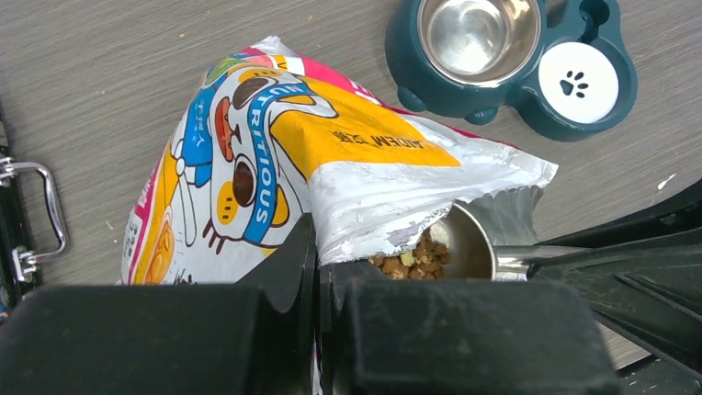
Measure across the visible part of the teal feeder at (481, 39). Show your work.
Real span ≈ 26.0 cm
Edges: (391, 20), (635, 74)
Span in pixels = √((635 − 391)² + (74 − 20)²) = 250 px
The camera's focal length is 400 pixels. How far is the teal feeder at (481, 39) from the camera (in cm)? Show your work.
Distance from the camera = focal length × real span ÷ span in pixels = 400 × 26.0 ÷ 250 = 41.6 cm
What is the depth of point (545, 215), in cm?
42.1
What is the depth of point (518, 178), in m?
0.151
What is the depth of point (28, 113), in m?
0.423
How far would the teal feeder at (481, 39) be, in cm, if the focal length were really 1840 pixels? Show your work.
Distance from the camera = focal length × real span ÷ span in pixels = 1840 × 26.0 ÷ 250 = 191.4 cm
